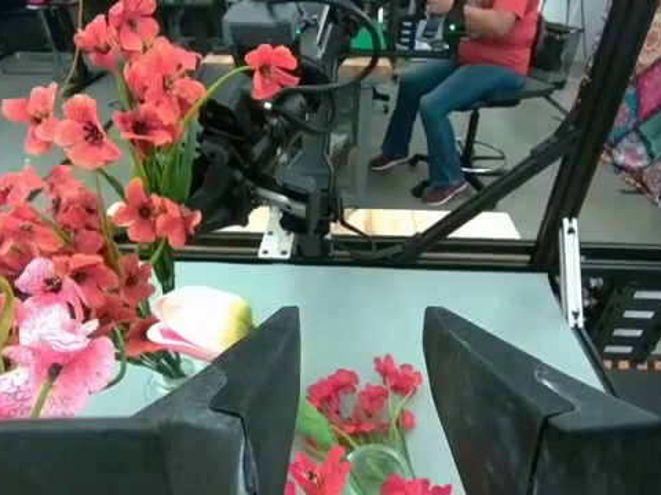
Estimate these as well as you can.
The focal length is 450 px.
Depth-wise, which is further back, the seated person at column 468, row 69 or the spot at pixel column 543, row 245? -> the seated person at column 468, row 69
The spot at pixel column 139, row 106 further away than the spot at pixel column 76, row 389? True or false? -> true
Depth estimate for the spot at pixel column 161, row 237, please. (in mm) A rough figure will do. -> 264 millimetres
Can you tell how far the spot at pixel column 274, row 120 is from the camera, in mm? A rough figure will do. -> 363 millimetres
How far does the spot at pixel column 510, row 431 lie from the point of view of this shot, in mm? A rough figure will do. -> 67 millimetres
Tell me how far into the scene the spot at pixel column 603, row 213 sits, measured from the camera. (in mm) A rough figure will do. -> 2469 millimetres
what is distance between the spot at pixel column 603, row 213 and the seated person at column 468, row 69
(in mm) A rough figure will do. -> 1157 millimetres
